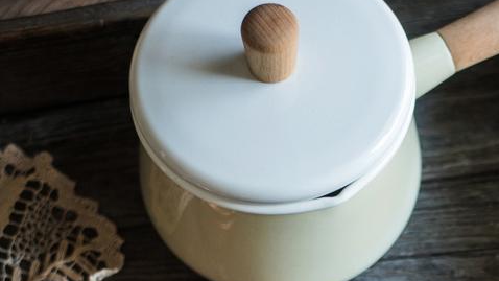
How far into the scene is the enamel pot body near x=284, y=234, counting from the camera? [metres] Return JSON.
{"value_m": 0.795}
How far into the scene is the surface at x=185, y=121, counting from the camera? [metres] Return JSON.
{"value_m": 0.751}
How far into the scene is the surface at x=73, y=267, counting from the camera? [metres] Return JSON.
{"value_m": 0.876}
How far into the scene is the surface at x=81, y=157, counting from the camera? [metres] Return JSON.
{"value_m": 0.903}
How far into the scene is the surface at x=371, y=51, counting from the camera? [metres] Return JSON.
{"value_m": 0.766}
